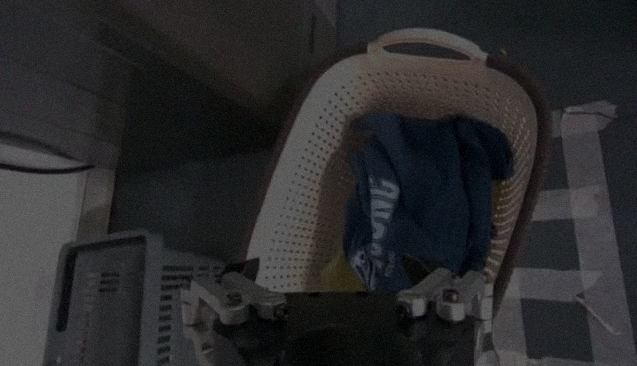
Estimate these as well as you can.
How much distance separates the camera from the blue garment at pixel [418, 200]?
47.3 centimeters.

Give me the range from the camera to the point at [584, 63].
50.9 centimeters.

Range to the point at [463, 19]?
61.3 centimeters.

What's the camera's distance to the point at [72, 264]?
64.5 centimeters.

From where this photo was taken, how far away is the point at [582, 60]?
51.1 centimeters.

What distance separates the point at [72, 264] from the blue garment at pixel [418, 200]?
66.8 centimeters.

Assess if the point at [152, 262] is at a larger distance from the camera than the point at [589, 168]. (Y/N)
Y.

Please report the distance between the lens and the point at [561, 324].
46.2 centimeters.

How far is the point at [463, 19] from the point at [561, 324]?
53.8 centimeters.

